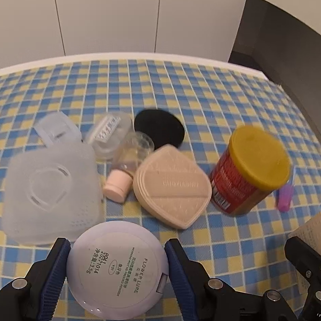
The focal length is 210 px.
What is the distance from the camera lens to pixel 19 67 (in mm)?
290

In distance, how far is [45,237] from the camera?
0.144m

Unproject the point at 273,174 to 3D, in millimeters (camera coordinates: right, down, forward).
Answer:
(89, 7, 147)

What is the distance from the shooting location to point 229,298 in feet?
0.217

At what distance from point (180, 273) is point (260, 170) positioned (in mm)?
101

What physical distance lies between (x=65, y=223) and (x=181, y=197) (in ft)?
0.323

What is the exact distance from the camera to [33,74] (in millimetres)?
276

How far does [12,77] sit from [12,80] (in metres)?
0.013

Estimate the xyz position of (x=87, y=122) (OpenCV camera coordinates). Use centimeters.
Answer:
(-8.0, -4.4, 22.3)

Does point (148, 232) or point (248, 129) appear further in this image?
point (248, 129)

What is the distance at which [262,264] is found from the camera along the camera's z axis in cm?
16.3

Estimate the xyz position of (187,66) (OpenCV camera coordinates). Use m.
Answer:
(0.052, -0.159, 0.332)

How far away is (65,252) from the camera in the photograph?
0.096 meters

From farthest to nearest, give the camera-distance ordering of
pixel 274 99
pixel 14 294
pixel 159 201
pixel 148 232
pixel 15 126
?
pixel 274 99
pixel 15 126
pixel 159 201
pixel 148 232
pixel 14 294

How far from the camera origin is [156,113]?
235mm

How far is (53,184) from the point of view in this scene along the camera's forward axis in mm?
173

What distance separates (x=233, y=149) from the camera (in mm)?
153

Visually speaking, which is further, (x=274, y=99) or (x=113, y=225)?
(x=274, y=99)

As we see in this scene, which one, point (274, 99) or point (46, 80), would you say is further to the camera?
point (274, 99)

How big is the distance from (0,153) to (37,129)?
0.168ft

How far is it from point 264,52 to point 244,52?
19.1cm

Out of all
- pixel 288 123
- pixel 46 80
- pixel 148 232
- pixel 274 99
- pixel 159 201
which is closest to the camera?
pixel 148 232

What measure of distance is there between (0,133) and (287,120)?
16.64 inches
